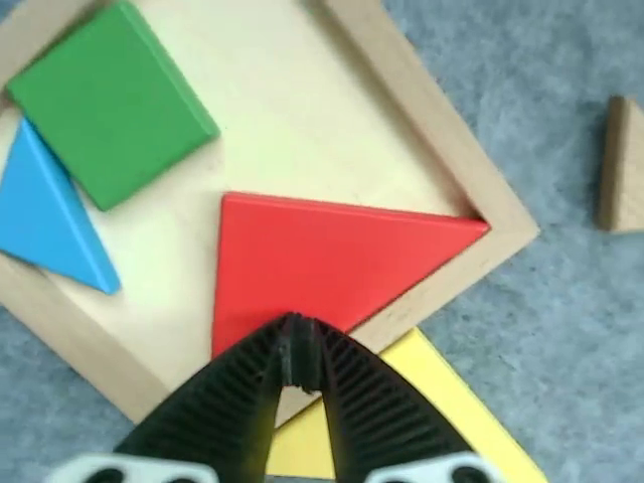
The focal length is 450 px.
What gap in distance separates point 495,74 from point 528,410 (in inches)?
3.83

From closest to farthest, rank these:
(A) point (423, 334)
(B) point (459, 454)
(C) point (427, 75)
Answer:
(B) point (459, 454), (C) point (427, 75), (A) point (423, 334)

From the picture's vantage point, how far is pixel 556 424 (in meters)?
0.139

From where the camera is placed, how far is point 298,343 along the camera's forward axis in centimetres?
10.9

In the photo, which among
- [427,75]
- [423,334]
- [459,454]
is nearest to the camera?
[459,454]

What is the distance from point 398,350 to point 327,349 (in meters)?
0.025

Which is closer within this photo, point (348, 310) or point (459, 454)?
point (459, 454)

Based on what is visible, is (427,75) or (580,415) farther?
(580,415)

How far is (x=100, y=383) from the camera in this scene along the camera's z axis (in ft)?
0.413

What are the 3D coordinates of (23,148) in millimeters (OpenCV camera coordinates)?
(-75, -23, 110)

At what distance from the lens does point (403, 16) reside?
109 millimetres

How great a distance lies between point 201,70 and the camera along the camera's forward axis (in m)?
0.110

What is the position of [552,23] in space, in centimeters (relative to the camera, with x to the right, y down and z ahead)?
(5.3, -5.3, 11.0)

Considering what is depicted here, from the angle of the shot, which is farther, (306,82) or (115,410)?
(115,410)

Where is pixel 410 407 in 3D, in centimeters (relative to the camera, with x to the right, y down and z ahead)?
(1.5, 3.2, 8.9)

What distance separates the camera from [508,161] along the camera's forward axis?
0.389 feet

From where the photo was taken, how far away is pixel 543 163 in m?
0.119

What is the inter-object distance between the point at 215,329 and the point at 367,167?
2.32 inches

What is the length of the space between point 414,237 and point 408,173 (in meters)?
0.017

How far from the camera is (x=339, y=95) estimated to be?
0.112 metres

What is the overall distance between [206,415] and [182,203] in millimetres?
56

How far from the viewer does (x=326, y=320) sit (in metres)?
0.120
